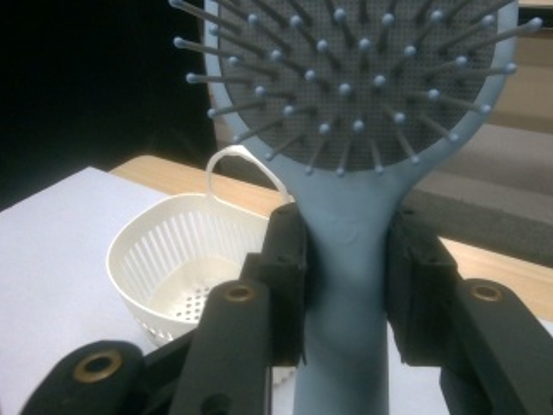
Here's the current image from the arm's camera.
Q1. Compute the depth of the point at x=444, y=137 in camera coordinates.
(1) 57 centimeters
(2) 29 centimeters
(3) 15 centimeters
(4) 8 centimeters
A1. 4

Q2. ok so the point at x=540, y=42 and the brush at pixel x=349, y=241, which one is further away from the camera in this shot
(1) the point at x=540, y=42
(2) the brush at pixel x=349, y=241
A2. 1

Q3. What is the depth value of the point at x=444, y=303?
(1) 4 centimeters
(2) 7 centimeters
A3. 2

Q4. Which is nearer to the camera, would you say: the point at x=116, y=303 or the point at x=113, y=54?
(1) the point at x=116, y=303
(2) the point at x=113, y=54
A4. 1

